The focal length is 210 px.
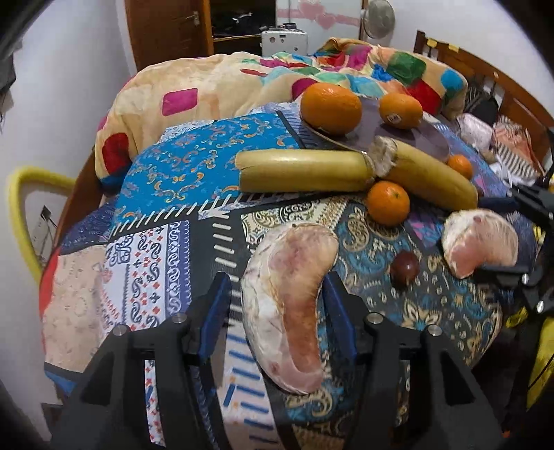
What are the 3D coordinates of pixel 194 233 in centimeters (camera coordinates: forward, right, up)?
(14.8, -6.1, -0.8)

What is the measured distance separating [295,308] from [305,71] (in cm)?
70.1

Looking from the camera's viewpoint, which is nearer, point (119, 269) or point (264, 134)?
point (119, 269)

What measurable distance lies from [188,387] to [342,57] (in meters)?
1.159

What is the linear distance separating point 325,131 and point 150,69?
0.656 metres

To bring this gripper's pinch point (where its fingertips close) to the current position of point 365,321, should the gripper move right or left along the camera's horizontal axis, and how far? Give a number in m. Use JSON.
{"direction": "right", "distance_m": 0.035}

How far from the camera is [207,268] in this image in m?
0.131

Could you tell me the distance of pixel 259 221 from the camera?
6.05 inches

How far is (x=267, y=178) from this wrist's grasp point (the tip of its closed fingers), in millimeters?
72

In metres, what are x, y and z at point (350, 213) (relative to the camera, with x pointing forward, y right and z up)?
(0.155, 0.055, 0.008)

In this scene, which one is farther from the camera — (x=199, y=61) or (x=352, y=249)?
(x=199, y=61)

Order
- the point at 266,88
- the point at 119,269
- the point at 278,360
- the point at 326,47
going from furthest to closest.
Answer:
the point at 326,47, the point at 266,88, the point at 119,269, the point at 278,360

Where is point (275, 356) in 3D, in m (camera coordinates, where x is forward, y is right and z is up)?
(0.081, -0.001, -0.059)

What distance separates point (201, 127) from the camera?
0.255 meters

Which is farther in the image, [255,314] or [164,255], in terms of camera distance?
[164,255]

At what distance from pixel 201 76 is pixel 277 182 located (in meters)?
0.568

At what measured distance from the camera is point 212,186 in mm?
181

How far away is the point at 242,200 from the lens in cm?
16.8

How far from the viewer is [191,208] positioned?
16.5 centimetres

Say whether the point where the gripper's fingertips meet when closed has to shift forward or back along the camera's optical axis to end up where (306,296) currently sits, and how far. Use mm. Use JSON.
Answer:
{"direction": "back", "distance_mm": 29}

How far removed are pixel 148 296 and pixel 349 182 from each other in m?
0.165

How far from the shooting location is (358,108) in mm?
183

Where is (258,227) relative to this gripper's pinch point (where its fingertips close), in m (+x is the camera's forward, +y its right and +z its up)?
(0.020, -0.013, 0.032)

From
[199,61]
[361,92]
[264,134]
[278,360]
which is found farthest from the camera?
[199,61]

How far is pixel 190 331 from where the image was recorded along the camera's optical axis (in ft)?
0.230

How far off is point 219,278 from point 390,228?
0.408ft

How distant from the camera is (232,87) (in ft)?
1.389
